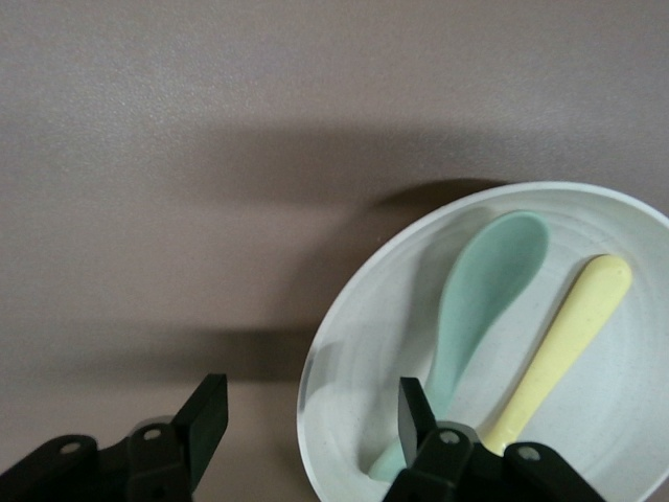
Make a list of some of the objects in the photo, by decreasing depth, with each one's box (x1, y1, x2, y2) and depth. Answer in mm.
1. white bowl: [297, 182, 669, 502], 220 mm
2. yellow spoon: [482, 255, 632, 456], 189 mm
3. mint green spoon: [369, 211, 549, 482], 172 mm

